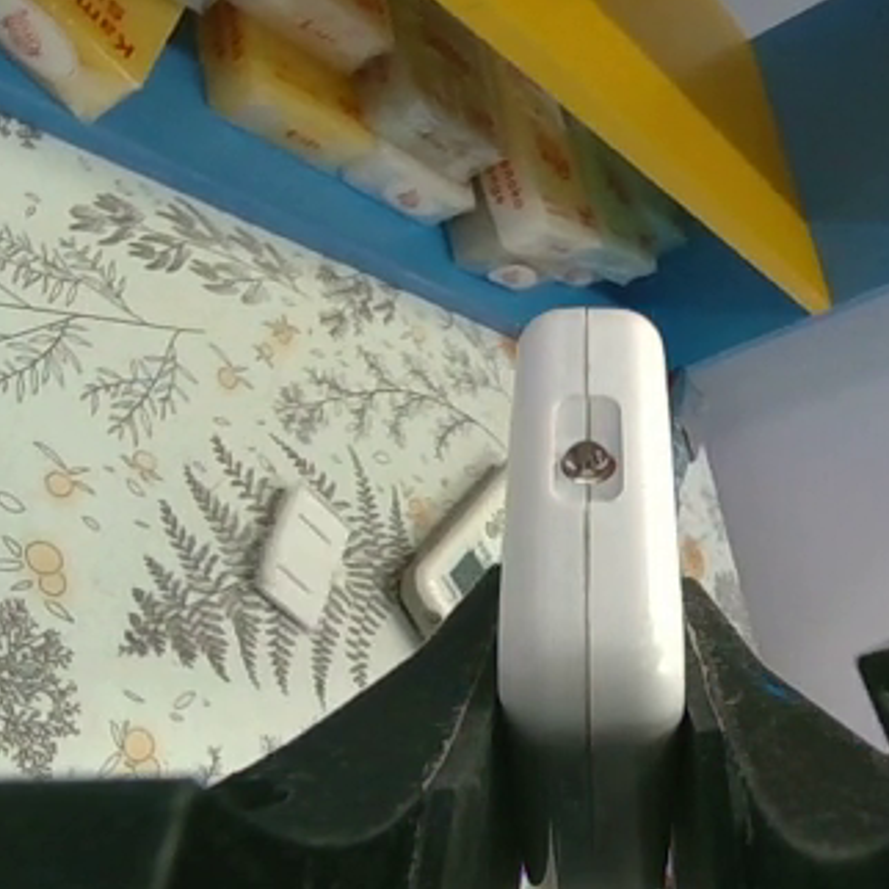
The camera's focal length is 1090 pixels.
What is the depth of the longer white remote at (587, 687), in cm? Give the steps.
Real size ~ 1.6 cm
Endpoints: (501, 687), (683, 687)
Size in pixels = 683 - 501 = 182 px
Distance from the camera = focal length * real size / size in pixels = 1090 * 1.6 / 182 = 9.6 cm
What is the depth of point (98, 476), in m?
0.33
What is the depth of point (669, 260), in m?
0.72
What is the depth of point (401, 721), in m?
0.09
